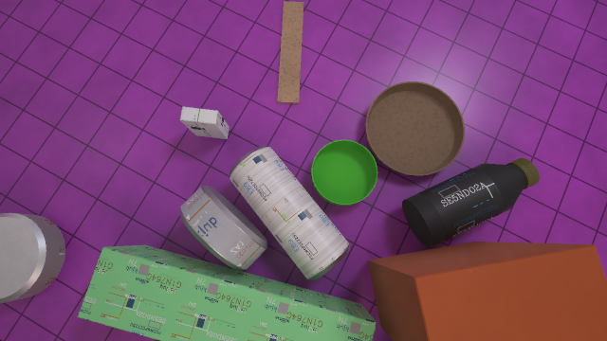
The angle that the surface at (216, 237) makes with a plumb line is 78°.
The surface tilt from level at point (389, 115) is 0°.
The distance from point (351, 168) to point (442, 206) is 4.0 inches.
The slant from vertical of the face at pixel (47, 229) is 0°.
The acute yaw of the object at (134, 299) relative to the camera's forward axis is 76°.
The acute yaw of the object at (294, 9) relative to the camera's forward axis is 2°.
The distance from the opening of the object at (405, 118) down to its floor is 0.5 inches.
